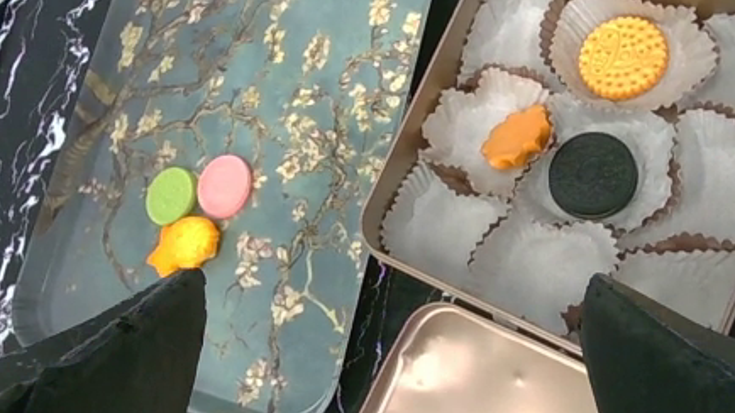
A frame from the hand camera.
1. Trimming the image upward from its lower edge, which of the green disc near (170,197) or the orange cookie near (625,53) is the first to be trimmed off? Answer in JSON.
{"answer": "the green disc"}
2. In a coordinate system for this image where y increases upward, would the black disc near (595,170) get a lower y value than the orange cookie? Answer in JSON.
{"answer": "yes"}
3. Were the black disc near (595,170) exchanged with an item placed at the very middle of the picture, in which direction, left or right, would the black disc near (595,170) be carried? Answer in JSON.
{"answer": "left"}
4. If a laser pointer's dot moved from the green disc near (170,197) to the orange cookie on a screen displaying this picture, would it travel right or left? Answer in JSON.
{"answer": "right"}
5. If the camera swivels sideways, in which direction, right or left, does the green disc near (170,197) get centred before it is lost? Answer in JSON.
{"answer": "left"}
